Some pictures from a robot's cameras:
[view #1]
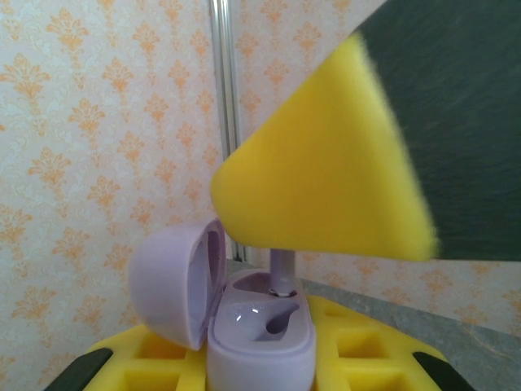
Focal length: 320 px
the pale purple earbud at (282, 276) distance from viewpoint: 7.9 cm.
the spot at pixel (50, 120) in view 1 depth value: 45.1 cm.
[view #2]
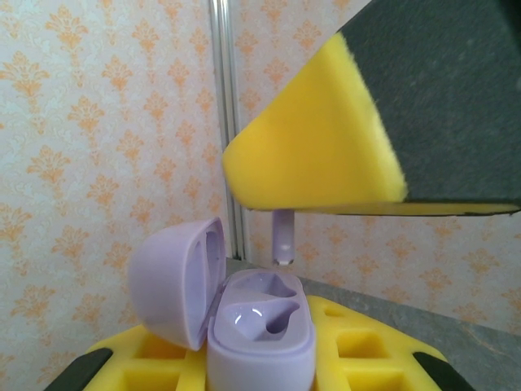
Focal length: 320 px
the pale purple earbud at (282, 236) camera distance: 8.4 cm.
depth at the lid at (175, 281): 5.3 cm.
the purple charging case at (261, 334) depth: 6.8 cm.
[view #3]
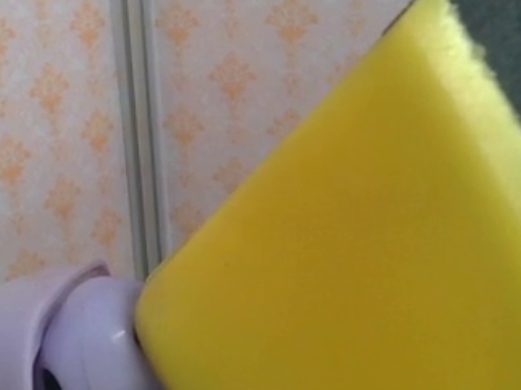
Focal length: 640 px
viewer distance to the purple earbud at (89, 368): 5.4 cm.
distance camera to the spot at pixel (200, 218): 81.6 cm.
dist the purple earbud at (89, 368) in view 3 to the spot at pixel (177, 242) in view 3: 79.4 cm.
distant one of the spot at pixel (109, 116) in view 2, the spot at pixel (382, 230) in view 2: The spot at pixel (382, 230) in view 2.
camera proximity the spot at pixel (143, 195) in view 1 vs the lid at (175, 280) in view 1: The lid at (175, 280) in view 1.
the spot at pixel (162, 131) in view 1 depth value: 62.8 cm.
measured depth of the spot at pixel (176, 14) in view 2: 61.7 cm.
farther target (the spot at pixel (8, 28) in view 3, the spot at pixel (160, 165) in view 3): The spot at pixel (160, 165) in view 3.
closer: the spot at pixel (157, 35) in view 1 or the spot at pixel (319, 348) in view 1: The spot at pixel (319, 348) in view 1.
